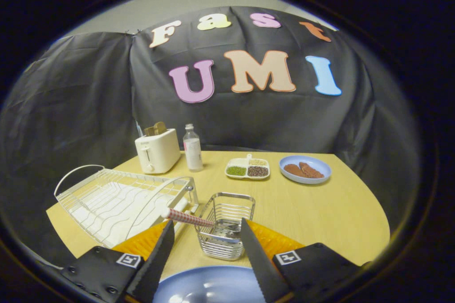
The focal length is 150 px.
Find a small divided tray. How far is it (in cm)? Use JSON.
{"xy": [248, 165], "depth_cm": 53.8}
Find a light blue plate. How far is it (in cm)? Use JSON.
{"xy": [317, 163], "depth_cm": 46.5}
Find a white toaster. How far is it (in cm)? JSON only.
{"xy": [159, 152], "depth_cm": 54.1}
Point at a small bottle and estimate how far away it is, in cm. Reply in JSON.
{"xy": [190, 139], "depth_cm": 52.1}
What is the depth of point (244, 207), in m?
0.348
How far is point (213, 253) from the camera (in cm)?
21.3
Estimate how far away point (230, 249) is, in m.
0.193
